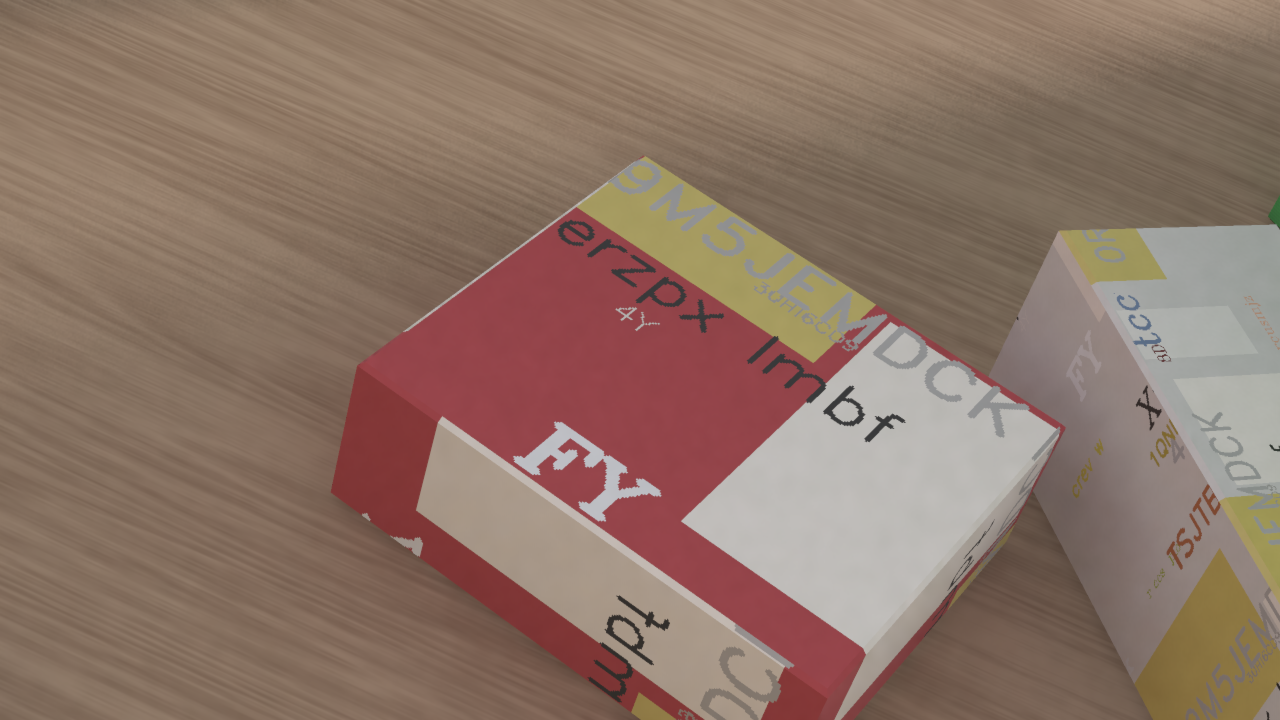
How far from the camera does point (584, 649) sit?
33.3cm

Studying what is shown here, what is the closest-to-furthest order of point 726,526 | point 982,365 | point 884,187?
point 726,526, point 982,365, point 884,187

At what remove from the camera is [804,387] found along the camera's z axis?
0.349m

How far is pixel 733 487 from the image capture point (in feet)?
1.085

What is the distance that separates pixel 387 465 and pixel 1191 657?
12.6 centimetres

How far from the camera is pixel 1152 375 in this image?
0.354m

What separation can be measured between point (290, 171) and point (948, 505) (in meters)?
0.137

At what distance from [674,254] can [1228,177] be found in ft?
0.518

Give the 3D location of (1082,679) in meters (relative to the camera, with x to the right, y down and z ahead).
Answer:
(0.070, 0.051, 0.361)

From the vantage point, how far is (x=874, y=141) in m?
0.450

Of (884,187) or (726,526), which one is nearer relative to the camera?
(726,526)

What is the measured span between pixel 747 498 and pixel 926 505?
0.028 m

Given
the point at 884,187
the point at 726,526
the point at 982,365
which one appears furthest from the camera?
the point at 884,187

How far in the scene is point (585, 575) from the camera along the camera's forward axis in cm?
32.5

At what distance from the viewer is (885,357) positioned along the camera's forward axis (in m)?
0.359

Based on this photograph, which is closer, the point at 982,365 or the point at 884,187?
the point at 982,365

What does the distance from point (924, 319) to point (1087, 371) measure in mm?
50

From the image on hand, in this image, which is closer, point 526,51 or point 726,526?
point 726,526

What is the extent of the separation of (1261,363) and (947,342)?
2.58 inches

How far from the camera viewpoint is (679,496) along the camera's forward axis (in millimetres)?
327

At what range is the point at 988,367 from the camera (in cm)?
40.9

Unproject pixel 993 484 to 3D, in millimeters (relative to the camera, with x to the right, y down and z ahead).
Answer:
(54, 19, 344)

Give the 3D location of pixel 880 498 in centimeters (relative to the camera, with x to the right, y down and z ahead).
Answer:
(3.6, 2.1, 33.6)
